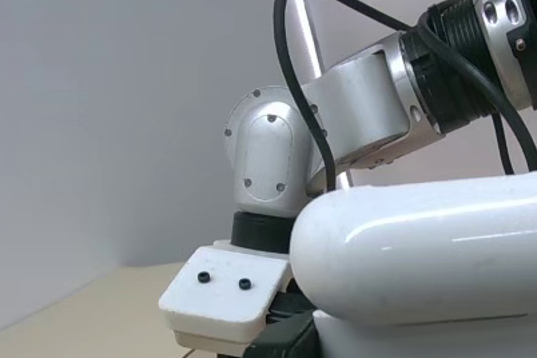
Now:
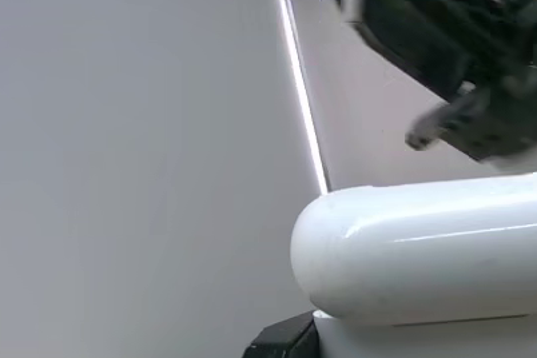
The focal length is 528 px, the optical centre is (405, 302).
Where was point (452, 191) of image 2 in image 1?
on the gripper
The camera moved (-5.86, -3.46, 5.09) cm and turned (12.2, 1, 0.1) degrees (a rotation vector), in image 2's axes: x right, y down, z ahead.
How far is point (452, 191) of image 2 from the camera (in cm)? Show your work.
Match in image 1: it moves with the camera, so can't triangulate
Depth ≈ 8.0 cm
